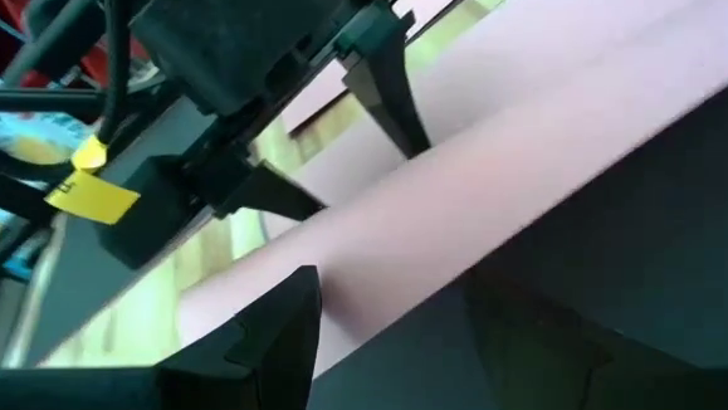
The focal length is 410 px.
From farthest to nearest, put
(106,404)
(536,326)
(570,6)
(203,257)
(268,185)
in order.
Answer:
(203,257), (570,6), (268,185), (536,326), (106,404)

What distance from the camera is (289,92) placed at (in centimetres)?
17.5

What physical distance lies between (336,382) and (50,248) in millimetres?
489

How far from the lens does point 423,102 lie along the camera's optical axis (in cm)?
24.1

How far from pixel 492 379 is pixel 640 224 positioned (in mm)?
95

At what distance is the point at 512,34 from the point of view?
225mm

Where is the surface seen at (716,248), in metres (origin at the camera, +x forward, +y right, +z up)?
(0.129, 0.112, -0.014)

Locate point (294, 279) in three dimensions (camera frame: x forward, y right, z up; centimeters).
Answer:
(8.9, -1.5, -1.6)

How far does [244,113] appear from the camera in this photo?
0.168m

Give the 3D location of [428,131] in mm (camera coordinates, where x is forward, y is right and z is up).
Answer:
(227, 35, 41)

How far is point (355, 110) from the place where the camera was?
0.275m

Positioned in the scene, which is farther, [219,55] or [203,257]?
[203,257]

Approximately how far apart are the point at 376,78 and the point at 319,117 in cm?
12.3

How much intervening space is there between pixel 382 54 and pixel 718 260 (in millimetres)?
140

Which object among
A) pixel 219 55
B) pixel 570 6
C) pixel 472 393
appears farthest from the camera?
pixel 570 6

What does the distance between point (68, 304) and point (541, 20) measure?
460 mm

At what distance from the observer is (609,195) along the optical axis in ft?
0.511

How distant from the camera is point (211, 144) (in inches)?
6.70

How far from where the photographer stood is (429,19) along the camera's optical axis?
10.86 inches

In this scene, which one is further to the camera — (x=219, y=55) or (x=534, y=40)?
(x=534, y=40)

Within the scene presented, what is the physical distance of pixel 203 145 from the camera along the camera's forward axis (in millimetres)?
171

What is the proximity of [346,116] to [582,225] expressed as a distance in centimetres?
16.9

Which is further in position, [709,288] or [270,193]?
[270,193]
